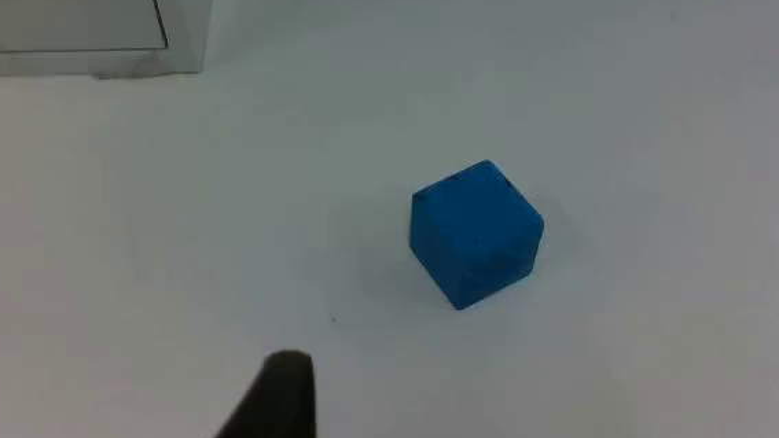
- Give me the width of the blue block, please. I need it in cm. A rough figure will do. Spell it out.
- Seven centimetres
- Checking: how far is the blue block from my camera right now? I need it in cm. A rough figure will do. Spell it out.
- Forty-one centimetres
